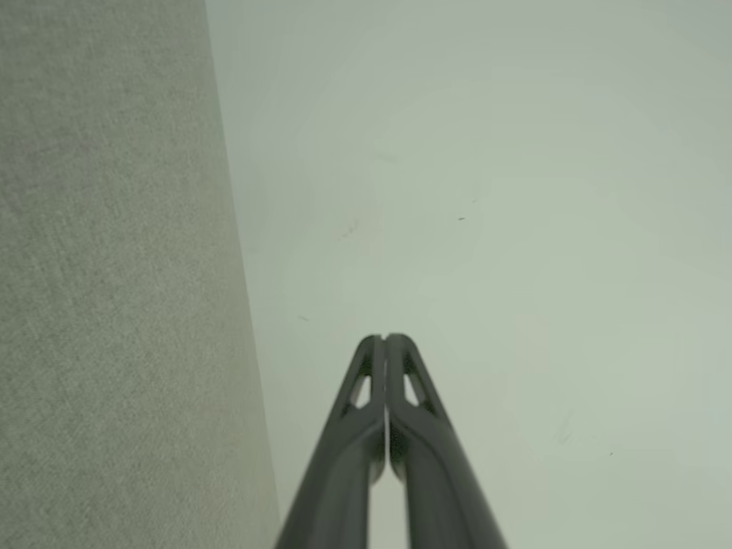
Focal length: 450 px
camera-to-spot at pixel (302, 430) distance: 0.83 metres
the spot at pixel (199, 82) range from camera: 0.30 metres
the spot at pixel (147, 87) camera depth: 0.23 metres
